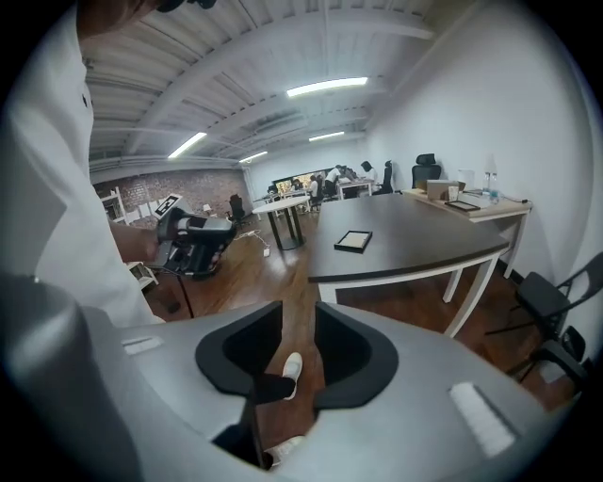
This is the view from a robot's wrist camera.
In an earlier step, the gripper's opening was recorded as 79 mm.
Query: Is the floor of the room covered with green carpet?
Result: No, it is brown and wood-like.
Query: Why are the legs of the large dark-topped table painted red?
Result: They are white, not red.
Query: Pixel (274, 291) or the white shoe at (293, 365): which one is farther away from the camera?
Result: Pixel (274, 291).
Query: Find how much deeper pixel (172, 189) is than pixel (410, 313) in this image.
Result: 1.91 meters.
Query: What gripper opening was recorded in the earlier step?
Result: 79 mm.
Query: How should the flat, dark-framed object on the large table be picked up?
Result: Grip it gently by its opposite edges and keep it level while lifting.
Query: For this image, determine the depth of pixel (231, 113).
Result: 2.13 meters.
